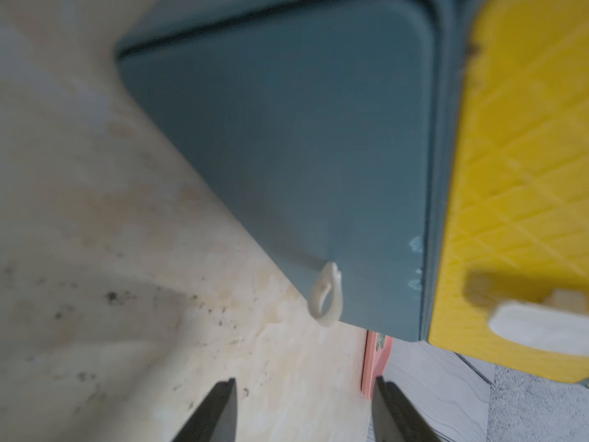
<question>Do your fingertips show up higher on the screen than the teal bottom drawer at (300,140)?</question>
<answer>no</answer>
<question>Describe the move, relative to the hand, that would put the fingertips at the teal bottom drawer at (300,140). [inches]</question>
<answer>0.0 right, then 3.0 up, then 0.1 forward</answer>
